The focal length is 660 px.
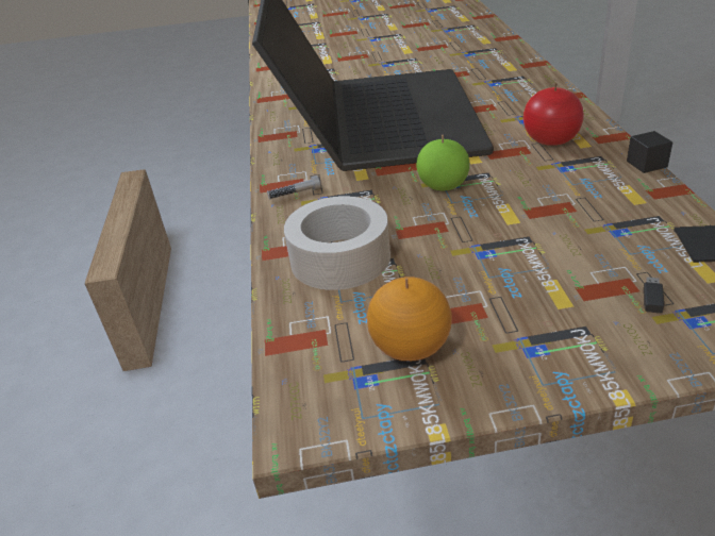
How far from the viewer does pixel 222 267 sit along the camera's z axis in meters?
2.322

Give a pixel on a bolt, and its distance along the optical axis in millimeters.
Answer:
(296, 187), 853 millimeters

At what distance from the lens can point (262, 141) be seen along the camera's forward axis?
1.003 meters

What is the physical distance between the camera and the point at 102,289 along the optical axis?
1.769 meters

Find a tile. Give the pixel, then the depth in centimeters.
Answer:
(714, 244), 68.6 centimeters

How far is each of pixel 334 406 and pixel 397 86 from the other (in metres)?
0.693

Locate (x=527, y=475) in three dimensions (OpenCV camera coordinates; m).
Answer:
(0.397, 0.487, 1.516)

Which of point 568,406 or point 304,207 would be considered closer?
point 568,406

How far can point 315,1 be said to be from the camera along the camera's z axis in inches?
64.24

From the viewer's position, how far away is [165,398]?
72.53 inches

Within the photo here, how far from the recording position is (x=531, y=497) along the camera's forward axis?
147.0 cm

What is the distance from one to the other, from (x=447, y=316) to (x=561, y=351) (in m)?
0.113

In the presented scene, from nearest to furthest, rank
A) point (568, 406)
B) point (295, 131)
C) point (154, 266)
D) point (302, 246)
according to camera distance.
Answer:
point (568, 406), point (302, 246), point (295, 131), point (154, 266)

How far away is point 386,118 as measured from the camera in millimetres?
1000

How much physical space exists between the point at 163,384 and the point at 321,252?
1.367 metres

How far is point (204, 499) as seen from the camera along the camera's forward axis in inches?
61.58

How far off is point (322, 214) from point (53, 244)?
2.126m

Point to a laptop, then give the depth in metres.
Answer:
(366,104), 1.053 metres

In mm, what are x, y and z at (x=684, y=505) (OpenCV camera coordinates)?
(722, 525, 1410)

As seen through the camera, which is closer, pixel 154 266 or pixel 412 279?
pixel 412 279
